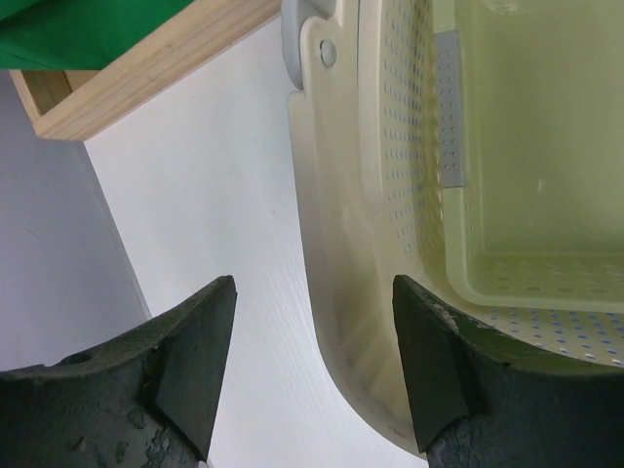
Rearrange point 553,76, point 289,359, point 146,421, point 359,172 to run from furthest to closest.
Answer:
point 289,359 > point 553,76 > point 359,172 > point 146,421

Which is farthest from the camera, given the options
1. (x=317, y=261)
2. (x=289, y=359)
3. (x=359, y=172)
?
(x=289, y=359)

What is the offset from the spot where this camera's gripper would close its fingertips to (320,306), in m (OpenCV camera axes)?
(0.003, 0.006, -0.018)

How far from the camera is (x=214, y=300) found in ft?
0.388

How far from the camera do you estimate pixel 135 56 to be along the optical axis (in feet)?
1.008

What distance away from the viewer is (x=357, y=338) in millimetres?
140

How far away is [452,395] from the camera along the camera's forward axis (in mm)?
84

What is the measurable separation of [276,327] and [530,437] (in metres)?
0.317

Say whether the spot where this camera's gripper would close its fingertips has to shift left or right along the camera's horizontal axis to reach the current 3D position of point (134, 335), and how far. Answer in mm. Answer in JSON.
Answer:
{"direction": "left", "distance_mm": 41}

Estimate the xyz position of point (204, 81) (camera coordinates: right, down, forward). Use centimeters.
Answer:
(-10.4, -13.9, 34.6)

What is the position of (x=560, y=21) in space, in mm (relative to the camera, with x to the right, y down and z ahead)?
(157, -137, 244)

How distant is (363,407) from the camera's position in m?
0.131

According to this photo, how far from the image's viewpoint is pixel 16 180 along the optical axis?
1.192 ft

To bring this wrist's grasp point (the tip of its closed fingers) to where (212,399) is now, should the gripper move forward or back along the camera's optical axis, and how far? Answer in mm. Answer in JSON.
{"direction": "back", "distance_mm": 34}

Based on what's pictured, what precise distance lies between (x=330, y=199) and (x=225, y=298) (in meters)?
0.050

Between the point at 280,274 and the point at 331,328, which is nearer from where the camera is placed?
the point at 331,328

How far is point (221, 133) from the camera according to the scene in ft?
1.142

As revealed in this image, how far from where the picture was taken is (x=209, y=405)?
0.369 ft

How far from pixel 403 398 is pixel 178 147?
1.029ft

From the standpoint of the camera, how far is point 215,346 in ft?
0.391

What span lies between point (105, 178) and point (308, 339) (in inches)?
10.72

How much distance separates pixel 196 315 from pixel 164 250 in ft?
1.027

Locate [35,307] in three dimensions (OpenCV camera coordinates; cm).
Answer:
(-25.7, 6.8, 34.3)

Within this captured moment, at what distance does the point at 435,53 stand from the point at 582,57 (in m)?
0.116

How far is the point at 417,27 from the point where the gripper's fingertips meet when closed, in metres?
0.138

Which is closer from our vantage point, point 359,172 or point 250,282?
point 359,172
